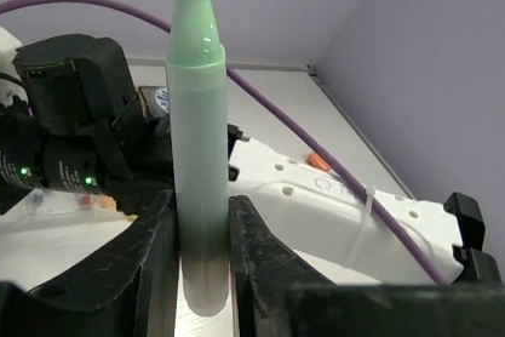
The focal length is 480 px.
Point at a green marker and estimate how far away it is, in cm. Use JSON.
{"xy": [198, 53], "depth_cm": 10.8}
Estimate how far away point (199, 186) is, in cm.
12.5
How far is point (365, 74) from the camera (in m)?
1.016
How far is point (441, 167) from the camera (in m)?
0.891
